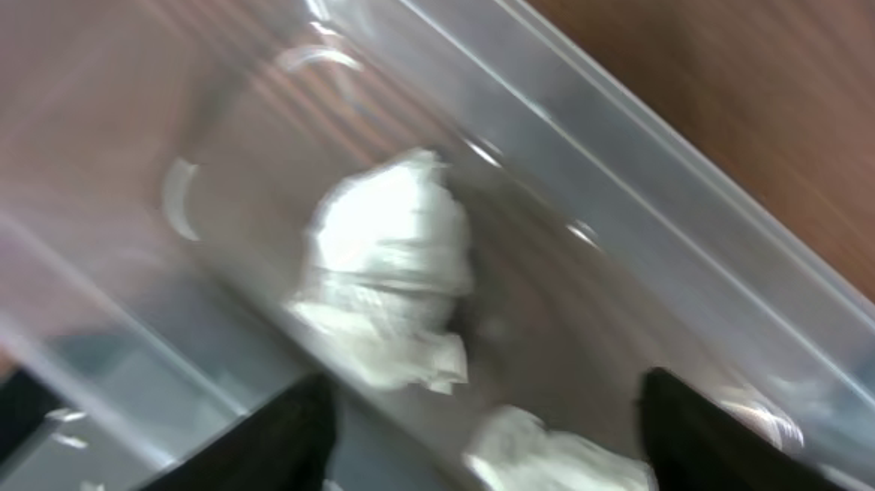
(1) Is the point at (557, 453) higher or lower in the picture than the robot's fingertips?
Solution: lower
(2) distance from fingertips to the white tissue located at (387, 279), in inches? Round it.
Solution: 3 in
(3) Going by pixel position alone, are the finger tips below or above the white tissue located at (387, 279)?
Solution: below
